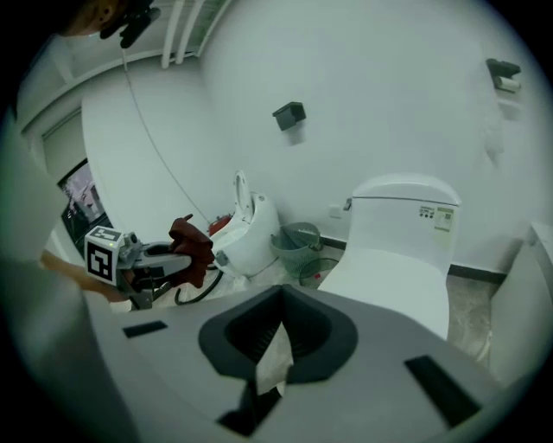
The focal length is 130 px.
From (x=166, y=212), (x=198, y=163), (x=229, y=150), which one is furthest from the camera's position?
(x=229, y=150)

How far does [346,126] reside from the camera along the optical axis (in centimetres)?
56.6

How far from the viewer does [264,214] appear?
0.960 metres

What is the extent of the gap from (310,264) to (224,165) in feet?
4.721

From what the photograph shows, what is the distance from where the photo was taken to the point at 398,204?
1.096ft

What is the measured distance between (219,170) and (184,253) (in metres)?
1.490

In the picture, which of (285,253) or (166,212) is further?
(166,212)

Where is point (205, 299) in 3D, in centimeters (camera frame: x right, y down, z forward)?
(-67.5, 71.0, 95.4)

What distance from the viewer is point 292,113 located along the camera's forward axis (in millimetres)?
636

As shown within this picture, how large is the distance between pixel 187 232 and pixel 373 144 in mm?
818

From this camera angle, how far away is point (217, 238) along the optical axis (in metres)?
1.053

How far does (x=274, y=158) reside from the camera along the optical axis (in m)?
1.033

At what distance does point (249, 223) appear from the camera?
3.323 feet

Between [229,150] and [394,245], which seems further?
[229,150]

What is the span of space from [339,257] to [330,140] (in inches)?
33.56

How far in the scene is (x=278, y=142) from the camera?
91.7cm

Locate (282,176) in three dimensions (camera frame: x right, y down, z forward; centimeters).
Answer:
(0.6, -37.0, 107.6)
